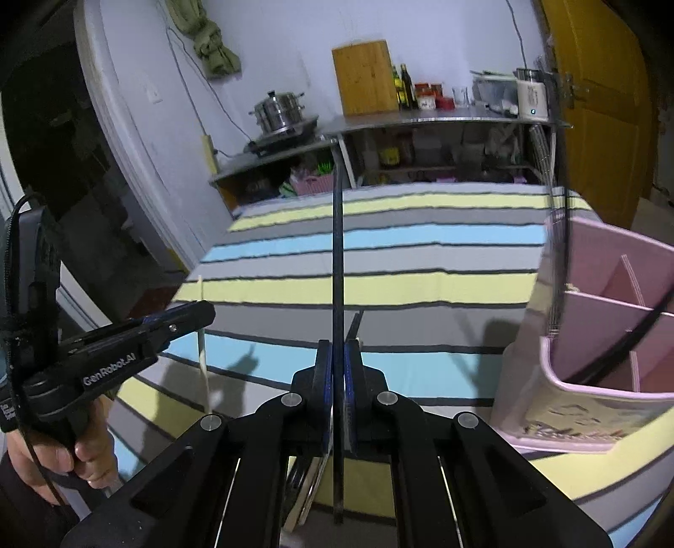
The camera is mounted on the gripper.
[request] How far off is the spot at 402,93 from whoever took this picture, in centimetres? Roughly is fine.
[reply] ~108 cm
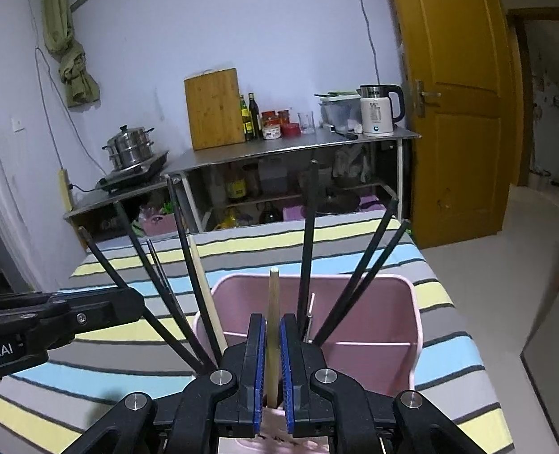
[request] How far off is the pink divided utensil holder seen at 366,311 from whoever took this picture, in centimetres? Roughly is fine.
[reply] ~20 cm
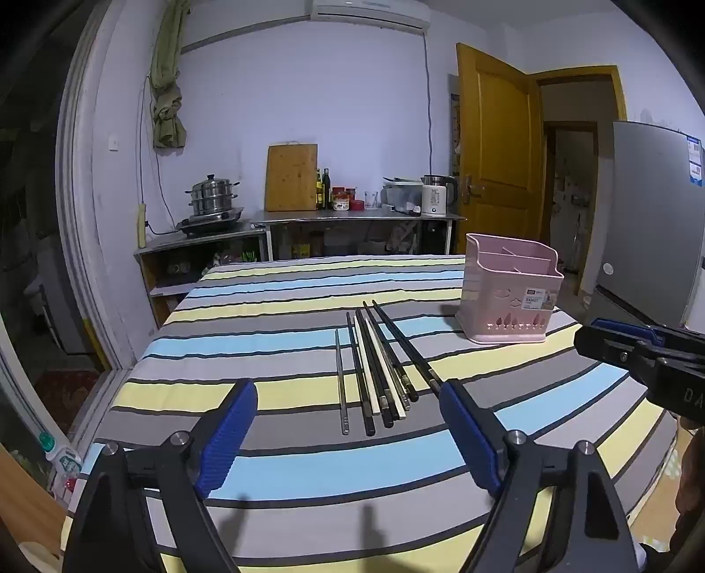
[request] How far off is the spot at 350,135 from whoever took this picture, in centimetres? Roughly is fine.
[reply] ~150 cm
